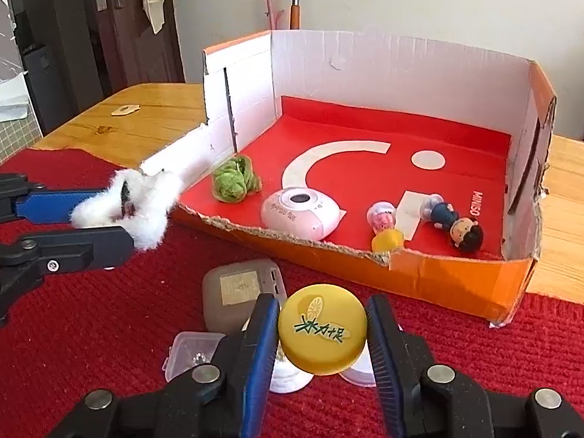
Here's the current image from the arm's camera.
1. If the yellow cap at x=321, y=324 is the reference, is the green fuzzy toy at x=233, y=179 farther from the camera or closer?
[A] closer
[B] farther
[B] farther
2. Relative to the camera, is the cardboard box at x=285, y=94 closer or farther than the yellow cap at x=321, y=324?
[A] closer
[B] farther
[B] farther
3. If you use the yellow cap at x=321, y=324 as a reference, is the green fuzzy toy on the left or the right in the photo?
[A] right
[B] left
[B] left
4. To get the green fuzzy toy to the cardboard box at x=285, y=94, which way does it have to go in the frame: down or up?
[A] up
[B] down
[A] up
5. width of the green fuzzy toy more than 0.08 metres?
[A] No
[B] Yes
[A] No
